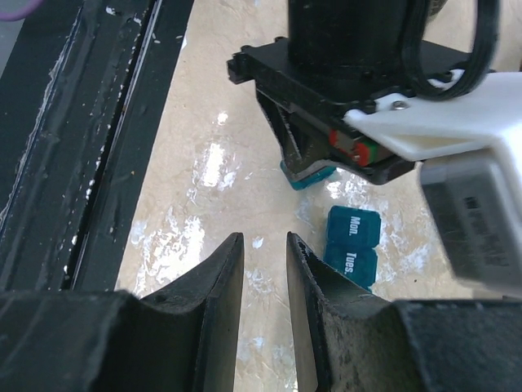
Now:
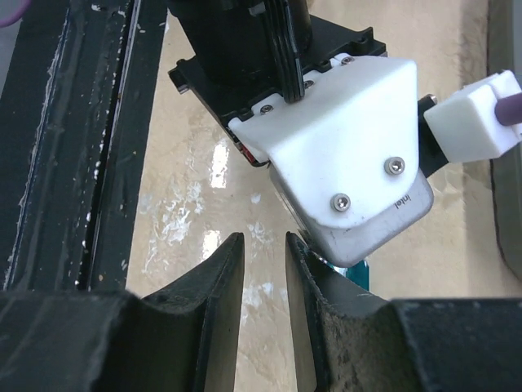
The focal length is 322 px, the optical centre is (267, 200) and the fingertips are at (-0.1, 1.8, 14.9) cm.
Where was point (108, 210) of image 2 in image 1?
[96, 231]
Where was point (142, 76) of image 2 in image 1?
[151, 90]
